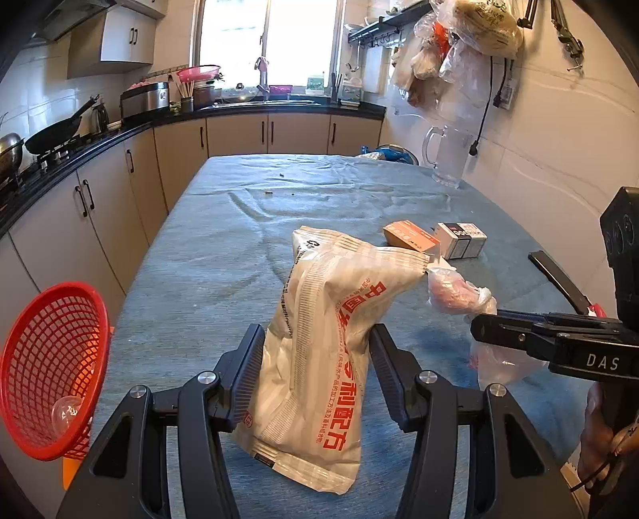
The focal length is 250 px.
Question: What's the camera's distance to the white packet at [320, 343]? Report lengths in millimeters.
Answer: 87 millimeters

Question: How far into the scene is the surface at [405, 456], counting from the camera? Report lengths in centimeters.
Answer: 11.2 centimeters

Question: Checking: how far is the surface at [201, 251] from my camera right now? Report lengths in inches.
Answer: 9.6 inches

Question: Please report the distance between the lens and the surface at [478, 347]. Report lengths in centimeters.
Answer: 13.5 centimeters

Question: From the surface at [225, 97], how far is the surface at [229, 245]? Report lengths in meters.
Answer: 1.864 meters

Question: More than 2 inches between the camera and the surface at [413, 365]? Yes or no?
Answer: yes

